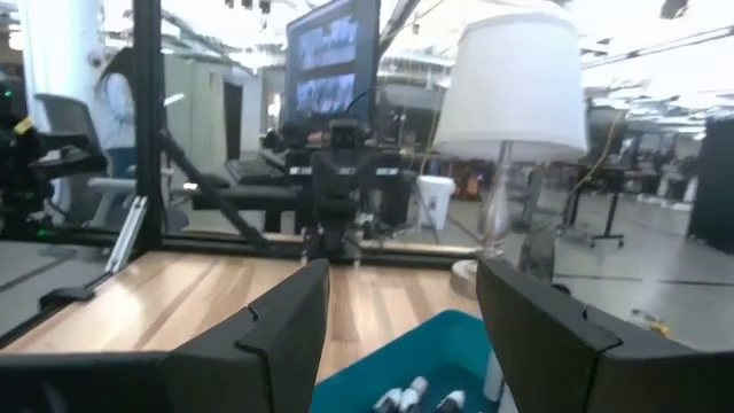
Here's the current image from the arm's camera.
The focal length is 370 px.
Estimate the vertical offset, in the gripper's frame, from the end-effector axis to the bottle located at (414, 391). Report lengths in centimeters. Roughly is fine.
The gripper's vertical error to the bottle located at (414, 391), expressed in its own frame, is 25 cm down.
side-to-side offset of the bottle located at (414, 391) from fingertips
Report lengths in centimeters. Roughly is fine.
It comes to 4 cm to the right.
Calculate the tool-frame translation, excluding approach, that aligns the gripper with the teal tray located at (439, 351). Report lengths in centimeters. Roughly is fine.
Shift 8 cm to the right and 27 cm down.
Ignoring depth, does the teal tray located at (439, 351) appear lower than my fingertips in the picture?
Yes.
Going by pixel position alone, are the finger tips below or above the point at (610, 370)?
The finger tips appear above the point at (610, 370) in the frame.
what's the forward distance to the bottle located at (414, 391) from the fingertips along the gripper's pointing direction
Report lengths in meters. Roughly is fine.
Estimated 0.19 m.
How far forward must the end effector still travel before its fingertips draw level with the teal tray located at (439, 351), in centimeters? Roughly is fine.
Approximately 27 cm.
